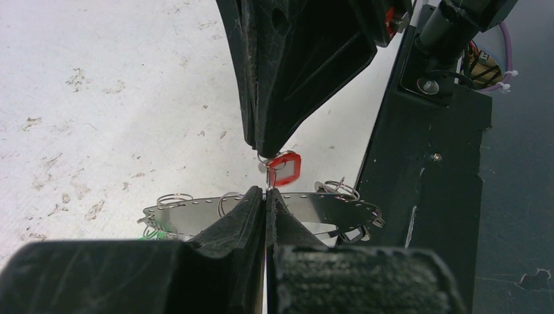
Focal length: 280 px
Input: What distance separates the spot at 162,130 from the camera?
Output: 317 millimetres
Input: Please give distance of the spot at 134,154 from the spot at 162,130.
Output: 39 millimetres
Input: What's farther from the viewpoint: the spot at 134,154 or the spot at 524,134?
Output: the spot at 524,134
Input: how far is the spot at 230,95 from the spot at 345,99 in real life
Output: 145 millimetres
